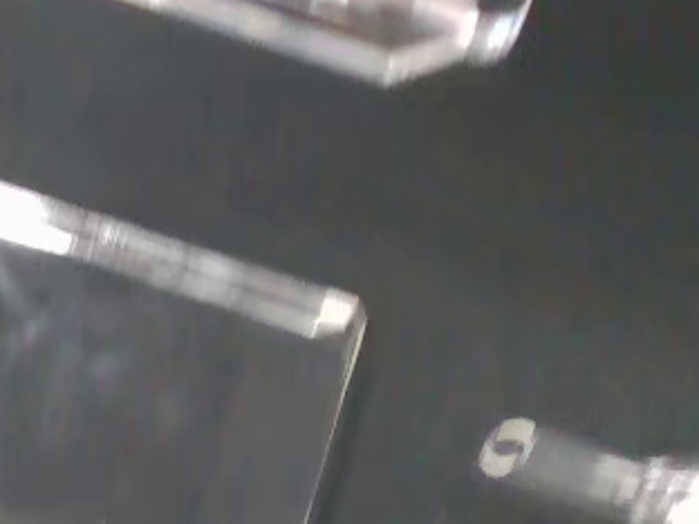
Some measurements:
Is the spot at pixel <162, 256> further back in the scene than the spot at pixel <476, 5>? (yes/no)
yes
Please tell me the depth of the spot at pixel <352, 316> as seen from the camera.
I'd say 34.8 centimetres.
The spot at pixel <346, 390> closer than 10 centimetres to the lens? (yes/no)
no
how far the spot at pixel <426, 79> from the spot at pixel <505, 413>
Roughly 10.9 centimetres in a straight line.
